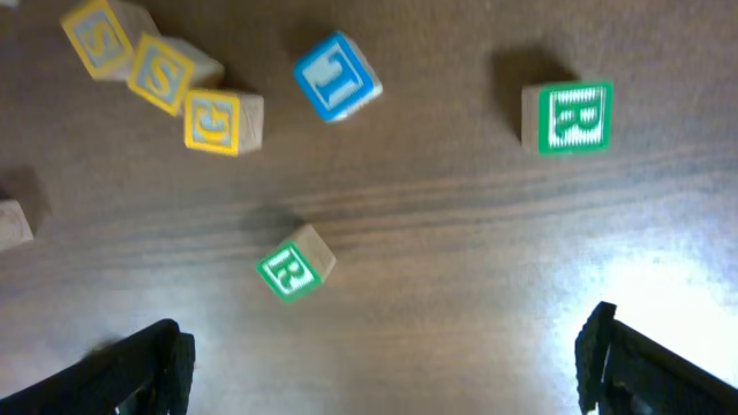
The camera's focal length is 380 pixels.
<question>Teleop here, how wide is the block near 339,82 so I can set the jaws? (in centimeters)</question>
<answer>3.2 cm</answer>
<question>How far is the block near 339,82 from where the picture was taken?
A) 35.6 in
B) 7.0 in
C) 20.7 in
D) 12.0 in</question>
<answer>B) 7.0 in</answer>
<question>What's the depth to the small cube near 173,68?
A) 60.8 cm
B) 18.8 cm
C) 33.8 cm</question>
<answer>B) 18.8 cm</answer>
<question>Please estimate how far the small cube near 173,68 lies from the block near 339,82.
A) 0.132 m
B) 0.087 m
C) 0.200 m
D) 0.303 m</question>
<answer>B) 0.087 m</answer>
